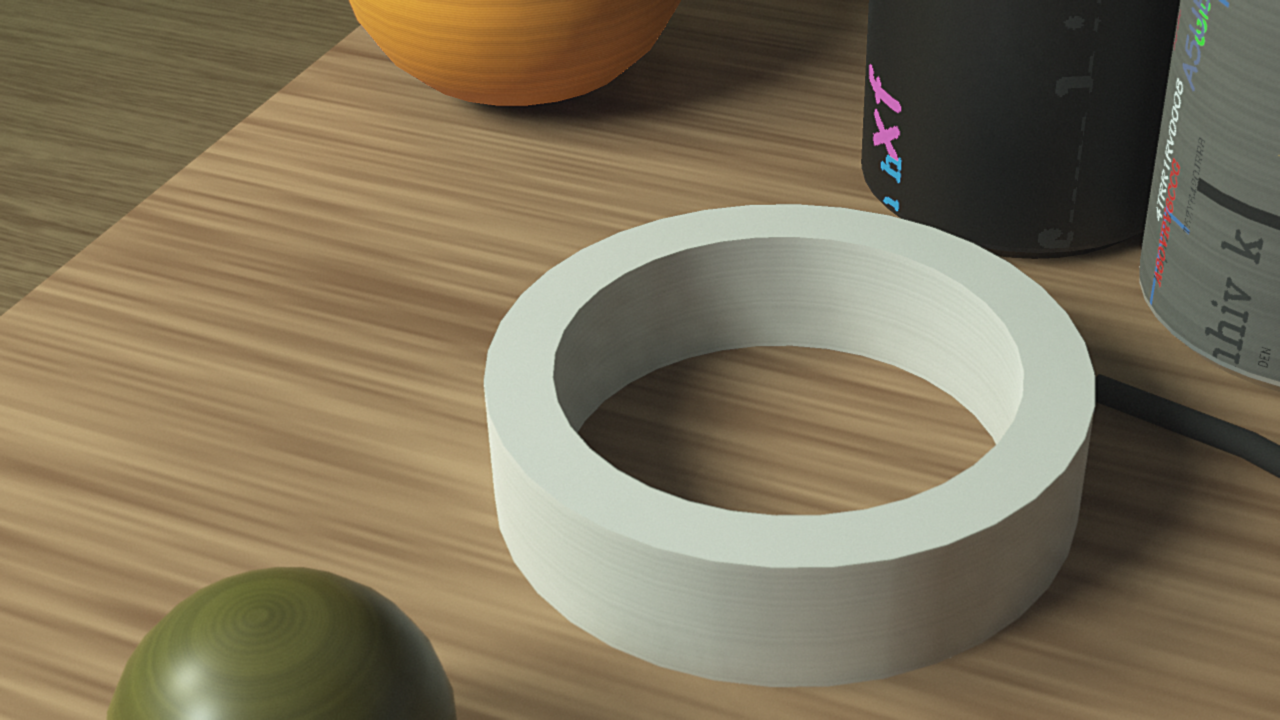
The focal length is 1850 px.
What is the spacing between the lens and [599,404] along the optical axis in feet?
1.086

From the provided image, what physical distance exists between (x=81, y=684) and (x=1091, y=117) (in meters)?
0.203

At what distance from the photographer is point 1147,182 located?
35.8 cm

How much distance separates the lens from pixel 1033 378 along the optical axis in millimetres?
294

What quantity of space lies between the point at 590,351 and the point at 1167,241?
0.106 meters

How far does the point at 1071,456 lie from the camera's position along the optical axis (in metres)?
0.278

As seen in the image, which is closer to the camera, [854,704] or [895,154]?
[854,704]

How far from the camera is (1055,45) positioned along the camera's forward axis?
334 mm

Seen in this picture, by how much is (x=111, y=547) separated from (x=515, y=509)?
0.070m

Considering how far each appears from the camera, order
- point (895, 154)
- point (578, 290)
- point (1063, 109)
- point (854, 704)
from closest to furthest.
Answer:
point (854, 704) < point (578, 290) < point (1063, 109) < point (895, 154)

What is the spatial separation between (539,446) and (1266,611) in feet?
0.377

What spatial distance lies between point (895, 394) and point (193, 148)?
152.8cm

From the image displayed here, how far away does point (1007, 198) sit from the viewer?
1.162 feet

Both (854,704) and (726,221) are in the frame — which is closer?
(854,704)

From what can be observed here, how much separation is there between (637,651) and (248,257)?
0.140 meters

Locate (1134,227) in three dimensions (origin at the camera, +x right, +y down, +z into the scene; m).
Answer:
(0.097, -0.026, 0.363)

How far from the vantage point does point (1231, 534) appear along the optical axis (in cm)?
29.9

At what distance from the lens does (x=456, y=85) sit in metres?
0.400

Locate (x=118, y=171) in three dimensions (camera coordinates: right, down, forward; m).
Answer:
(-0.491, -0.177, 1.737)

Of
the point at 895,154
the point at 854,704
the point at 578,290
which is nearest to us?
the point at 854,704

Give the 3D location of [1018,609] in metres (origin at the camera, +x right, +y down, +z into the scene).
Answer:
(0.058, 0.038, 0.284)

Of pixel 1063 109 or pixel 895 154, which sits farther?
pixel 895 154

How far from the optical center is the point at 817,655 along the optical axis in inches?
10.66
